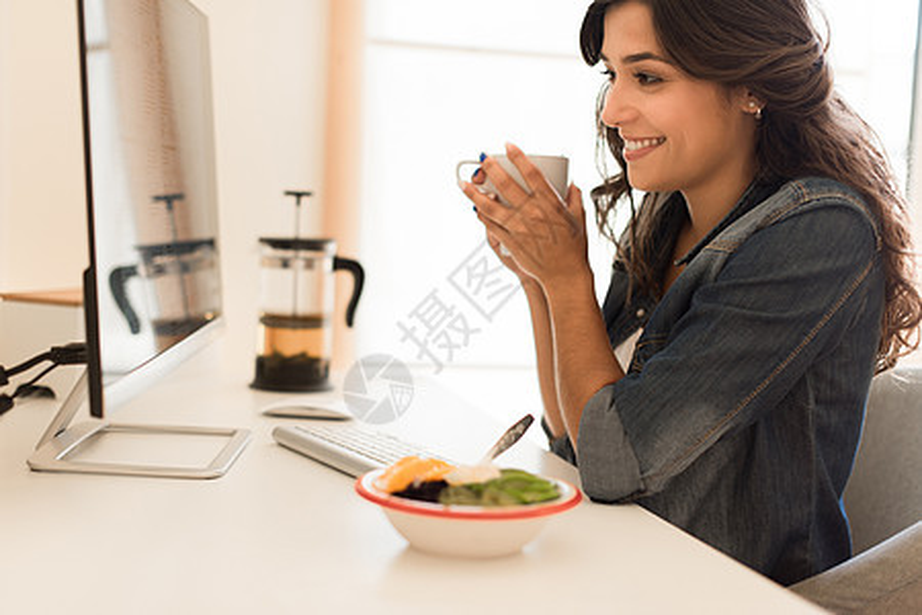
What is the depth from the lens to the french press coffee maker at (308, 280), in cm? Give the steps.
Edges: (307, 190), (298, 393)
Real span across the line of sight ≈ 35.1 cm
Apparent span = √((307 - 298)² + (393 - 190)²) = 203 px
Focal length ≈ 980 px
Depth = focal length × real span / apparent span = 980 × 35.1 / 203 = 169.4 cm
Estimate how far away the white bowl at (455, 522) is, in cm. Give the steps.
Edges: (354, 489), (583, 501)
Real span across the line of sight ≈ 17.3 cm
Apparent span = √((583 - 354)² + (501 - 489)²) = 229 px
Depth = focal length × real span / apparent span = 980 × 17.3 / 229 = 74.0 cm
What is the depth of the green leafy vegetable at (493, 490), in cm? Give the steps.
Edges: (440, 492), (560, 487)
Real span across the line of sight ≈ 9.3 cm
Apparent span = √((560 - 440)² + (492 - 487)²) = 120 px
Depth = focal length × real span / apparent span = 980 × 9.3 / 120 = 76.0 cm
